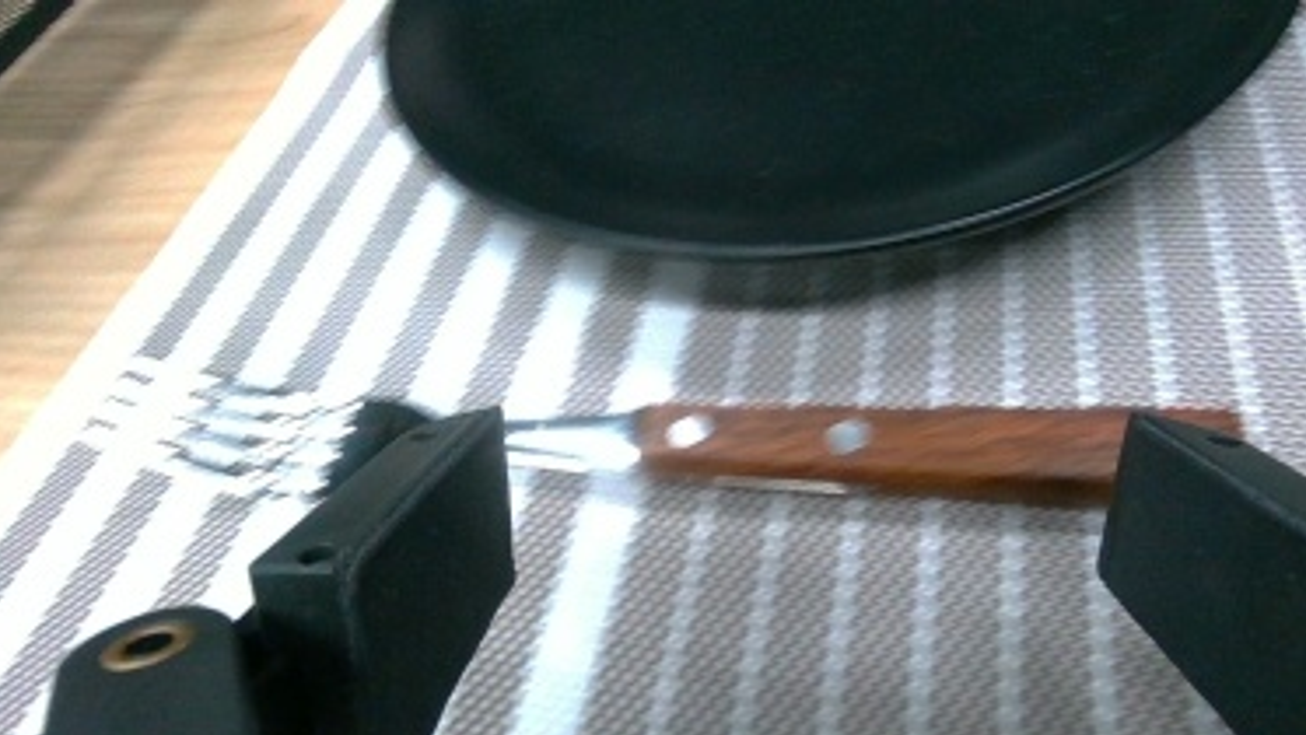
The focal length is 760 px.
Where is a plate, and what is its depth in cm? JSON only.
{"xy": [831, 106], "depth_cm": 17.4}
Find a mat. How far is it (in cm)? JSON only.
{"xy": [866, 684], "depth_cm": 11.5}
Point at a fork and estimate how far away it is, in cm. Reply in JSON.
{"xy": [936, 442], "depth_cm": 12.2}
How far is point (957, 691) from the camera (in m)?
0.11
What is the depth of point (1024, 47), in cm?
17.4
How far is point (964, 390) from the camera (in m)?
0.14
